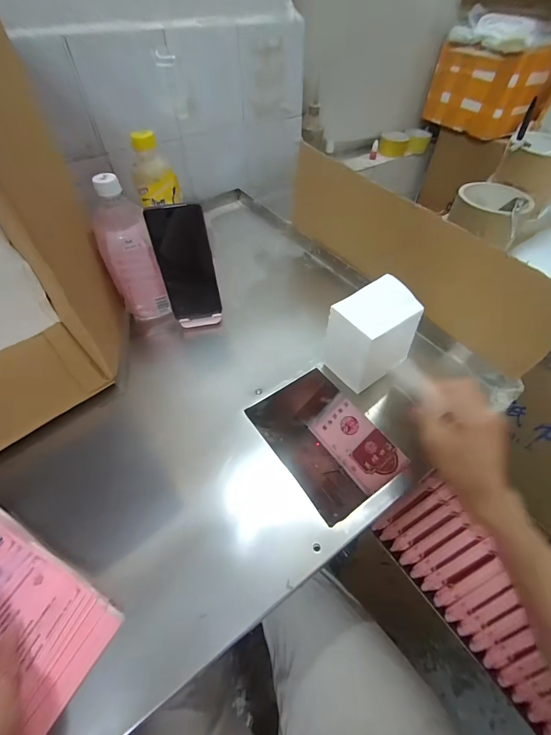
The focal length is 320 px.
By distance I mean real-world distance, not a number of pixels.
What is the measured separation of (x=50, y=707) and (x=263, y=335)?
49.6cm

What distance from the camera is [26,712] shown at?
231mm

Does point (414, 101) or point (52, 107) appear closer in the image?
point (52, 107)

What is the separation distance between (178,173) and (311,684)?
857mm

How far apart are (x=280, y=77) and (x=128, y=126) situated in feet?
1.13

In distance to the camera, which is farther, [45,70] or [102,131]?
[102,131]

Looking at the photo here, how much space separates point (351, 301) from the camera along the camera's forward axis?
38.9 cm

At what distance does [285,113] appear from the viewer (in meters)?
0.72

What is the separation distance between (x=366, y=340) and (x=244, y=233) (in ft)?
1.49

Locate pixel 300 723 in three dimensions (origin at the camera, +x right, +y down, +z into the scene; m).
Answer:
(0.030, 0.424, 0.379)

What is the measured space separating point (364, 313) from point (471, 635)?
1.235 feet

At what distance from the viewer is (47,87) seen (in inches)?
18.53

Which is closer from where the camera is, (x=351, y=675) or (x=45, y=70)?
(x=351, y=675)

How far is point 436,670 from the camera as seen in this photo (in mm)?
756

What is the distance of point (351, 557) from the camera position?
88.9 centimetres

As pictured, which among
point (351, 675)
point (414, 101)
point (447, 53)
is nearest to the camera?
point (351, 675)

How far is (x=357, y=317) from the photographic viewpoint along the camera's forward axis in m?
0.38

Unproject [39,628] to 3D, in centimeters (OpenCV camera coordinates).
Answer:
(-19.6, 21.7, 26.3)

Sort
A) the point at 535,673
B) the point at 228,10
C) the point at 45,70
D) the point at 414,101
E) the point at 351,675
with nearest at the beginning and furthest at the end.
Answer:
1. the point at 535,673
2. the point at 351,675
3. the point at 45,70
4. the point at 228,10
5. the point at 414,101

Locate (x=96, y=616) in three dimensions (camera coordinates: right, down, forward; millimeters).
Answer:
(-153, 213, 271)

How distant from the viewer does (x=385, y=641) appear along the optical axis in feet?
1.39

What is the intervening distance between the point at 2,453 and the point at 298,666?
0.45 meters

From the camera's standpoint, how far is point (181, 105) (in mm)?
581
